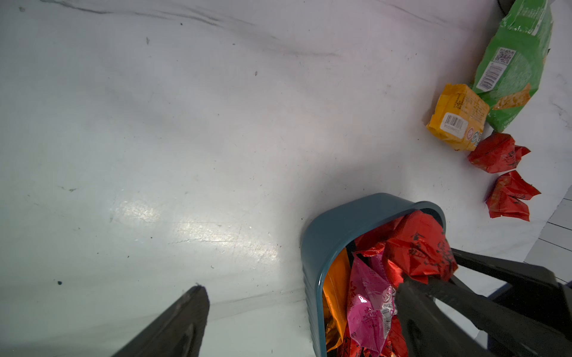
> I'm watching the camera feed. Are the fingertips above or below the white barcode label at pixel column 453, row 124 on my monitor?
Below
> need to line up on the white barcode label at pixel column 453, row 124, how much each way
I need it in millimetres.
Right: 188mm and up: 36mm
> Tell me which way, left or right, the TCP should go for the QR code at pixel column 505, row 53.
Right
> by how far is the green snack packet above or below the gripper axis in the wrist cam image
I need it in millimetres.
Up: 87mm
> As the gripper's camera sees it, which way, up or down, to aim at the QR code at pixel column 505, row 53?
Up
